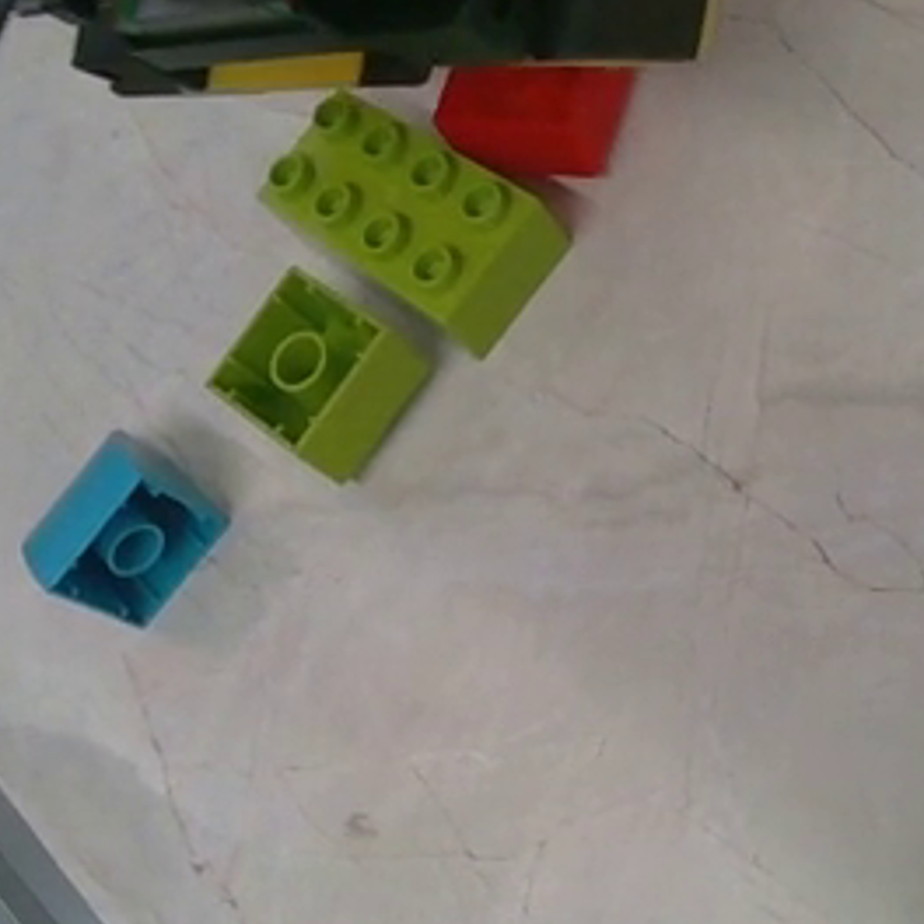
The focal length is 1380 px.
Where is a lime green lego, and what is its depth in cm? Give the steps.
Pixel: (369, 187)
Edges: (372, 278), (456, 157)
Apparent size = √((456 - 372)² + (278 - 157)²) = 147 px
Real size ≈ 3.0 cm
Depth = focal length × real size / apparent size = 1380 × 3.0 / 147 = 28.2 cm
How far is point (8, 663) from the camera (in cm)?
31.9
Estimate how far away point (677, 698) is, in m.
0.250
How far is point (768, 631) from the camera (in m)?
0.247
